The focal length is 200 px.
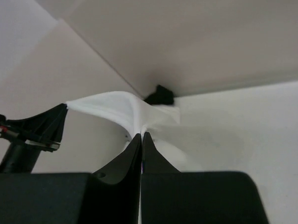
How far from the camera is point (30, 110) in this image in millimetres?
727

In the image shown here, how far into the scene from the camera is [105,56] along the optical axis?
0.922 metres

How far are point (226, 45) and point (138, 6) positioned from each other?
30.3 centimetres

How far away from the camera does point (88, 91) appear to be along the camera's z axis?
0.898 meters

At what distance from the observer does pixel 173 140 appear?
765 mm

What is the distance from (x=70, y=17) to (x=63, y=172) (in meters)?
0.636

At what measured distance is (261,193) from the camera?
0.466m

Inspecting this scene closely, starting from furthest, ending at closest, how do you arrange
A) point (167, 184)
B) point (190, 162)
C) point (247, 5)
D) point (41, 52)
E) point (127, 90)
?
1. point (127, 90)
2. point (41, 52)
3. point (190, 162)
4. point (247, 5)
5. point (167, 184)

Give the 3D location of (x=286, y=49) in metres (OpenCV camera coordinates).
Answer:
(0.383, -0.174, 0.536)

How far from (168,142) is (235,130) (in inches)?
10.15

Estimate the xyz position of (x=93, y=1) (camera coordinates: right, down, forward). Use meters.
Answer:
(-0.193, -0.381, 0.666)

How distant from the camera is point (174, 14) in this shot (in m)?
0.581

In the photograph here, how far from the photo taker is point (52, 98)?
786mm

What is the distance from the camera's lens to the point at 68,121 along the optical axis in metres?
0.827

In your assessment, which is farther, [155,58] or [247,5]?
[155,58]

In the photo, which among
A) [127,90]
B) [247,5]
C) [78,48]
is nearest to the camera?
[247,5]

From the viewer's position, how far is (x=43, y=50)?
2.530ft

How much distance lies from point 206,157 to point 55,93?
0.633m

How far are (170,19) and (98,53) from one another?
0.440m

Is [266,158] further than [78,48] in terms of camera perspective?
No

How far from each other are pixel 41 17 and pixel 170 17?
1.834ft

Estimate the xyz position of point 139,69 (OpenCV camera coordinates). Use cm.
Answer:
(-4.6, -19.3, 89.7)

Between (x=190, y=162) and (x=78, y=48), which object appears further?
(x=78, y=48)
